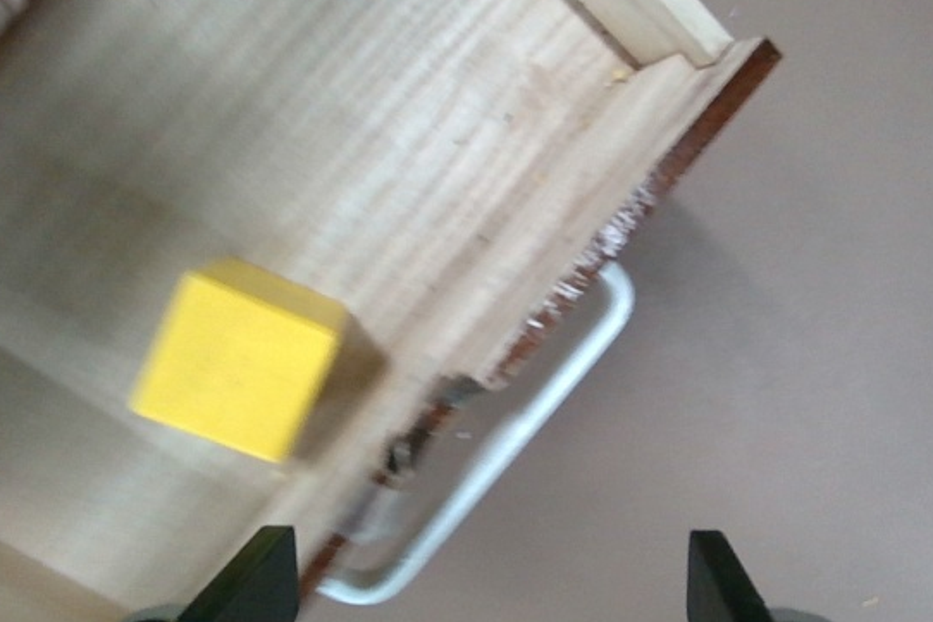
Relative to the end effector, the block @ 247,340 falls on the left.
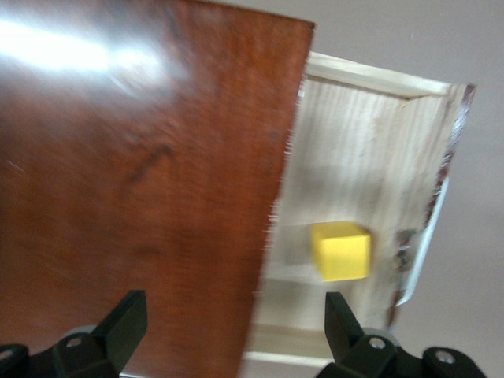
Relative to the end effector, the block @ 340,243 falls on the right.
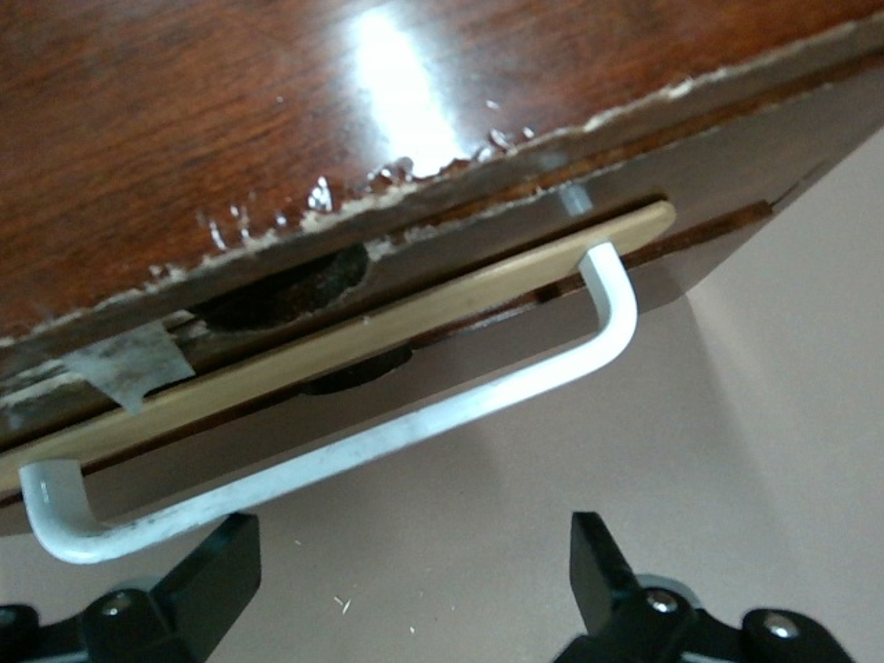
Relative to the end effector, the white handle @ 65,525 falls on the left.
